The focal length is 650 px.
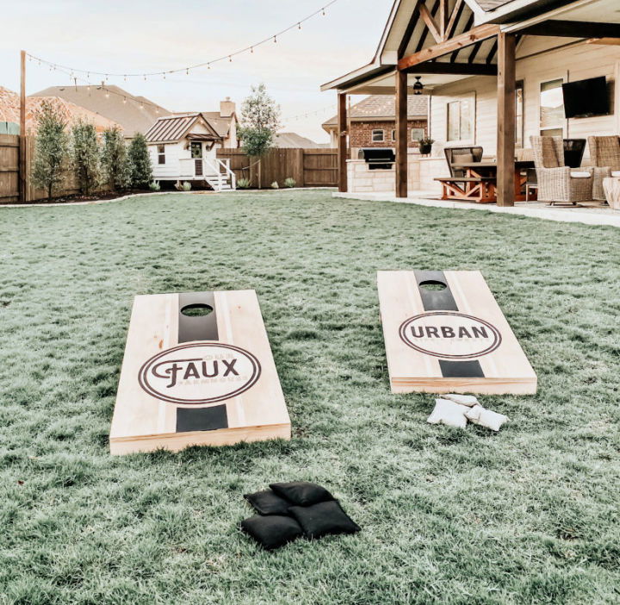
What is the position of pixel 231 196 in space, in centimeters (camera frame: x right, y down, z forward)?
(-187, -251, 1541)

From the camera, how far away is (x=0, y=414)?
285cm

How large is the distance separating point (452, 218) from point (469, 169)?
8.62 feet

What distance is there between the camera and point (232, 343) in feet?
9.79

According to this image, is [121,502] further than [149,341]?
No

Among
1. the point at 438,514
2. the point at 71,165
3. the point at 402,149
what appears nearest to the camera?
the point at 438,514

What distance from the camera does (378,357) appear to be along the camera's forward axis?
11.8 feet

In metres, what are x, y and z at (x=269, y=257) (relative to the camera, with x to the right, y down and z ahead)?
(-0.40, -0.44, 6.34)

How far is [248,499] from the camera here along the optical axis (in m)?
2.10

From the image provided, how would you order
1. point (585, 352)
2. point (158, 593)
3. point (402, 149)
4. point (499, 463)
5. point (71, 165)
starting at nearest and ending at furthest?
point (158, 593) < point (499, 463) < point (585, 352) < point (402, 149) < point (71, 165)

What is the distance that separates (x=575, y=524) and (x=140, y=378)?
1.74m

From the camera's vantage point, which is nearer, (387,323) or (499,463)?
(499,463)

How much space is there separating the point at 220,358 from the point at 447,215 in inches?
255

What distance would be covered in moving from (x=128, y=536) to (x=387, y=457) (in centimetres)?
100

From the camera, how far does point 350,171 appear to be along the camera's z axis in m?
14.5

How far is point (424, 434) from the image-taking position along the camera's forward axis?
8.67 feet

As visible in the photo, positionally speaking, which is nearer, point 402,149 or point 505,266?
point 505,266

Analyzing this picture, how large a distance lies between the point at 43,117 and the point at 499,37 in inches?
457

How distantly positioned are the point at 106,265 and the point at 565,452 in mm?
4763

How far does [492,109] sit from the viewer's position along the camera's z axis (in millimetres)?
14102

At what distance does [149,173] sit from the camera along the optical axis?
21891 millimetres

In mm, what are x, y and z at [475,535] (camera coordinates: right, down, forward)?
(487, 684, 1903)

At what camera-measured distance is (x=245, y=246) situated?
6.95m
